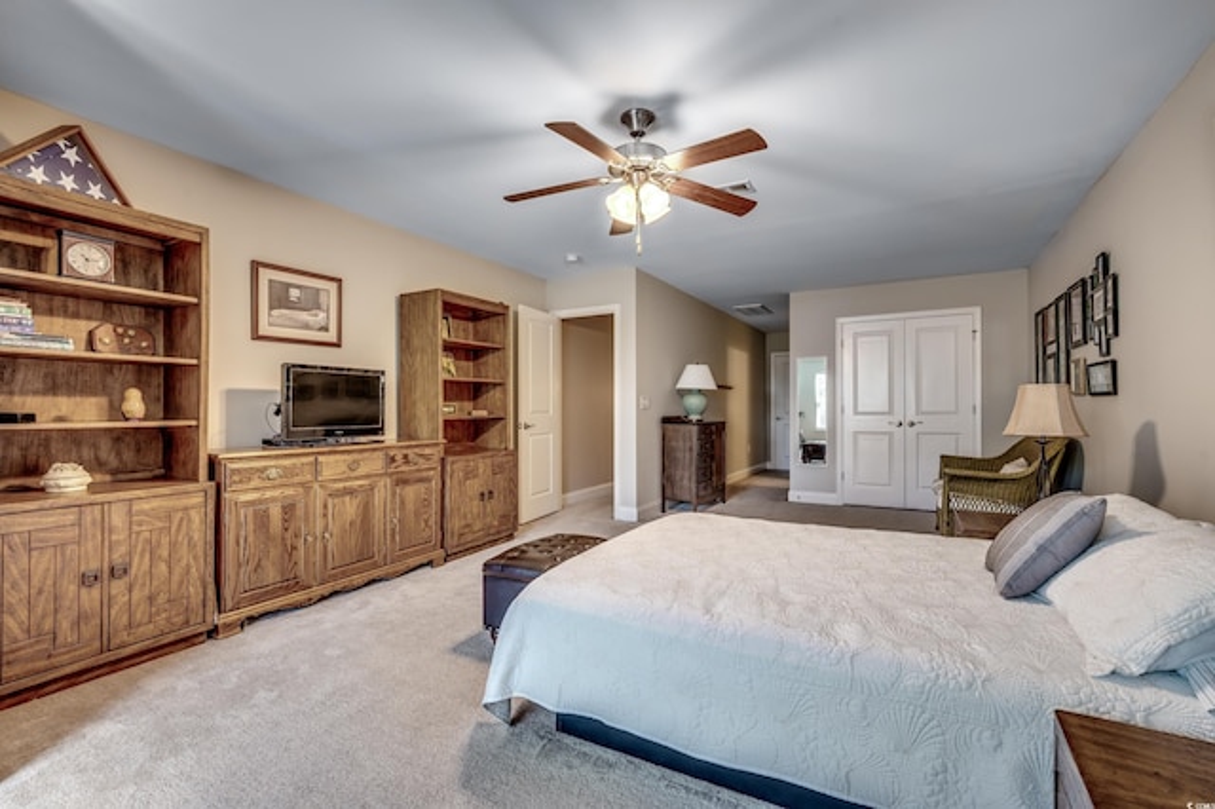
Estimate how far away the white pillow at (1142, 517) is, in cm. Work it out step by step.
Endpoints: (1098, 538), (1187, 523)
Physical size: about 28.4 cm
Size in pixels = sqrt((1187 - 1098)^2 + (538 - 523)^2) = 90 px
Focal length: about 550 px
Distance from the camera = focal length * physical size / size in pixels = 550 * 28.4 / 90 = 173.6 cm
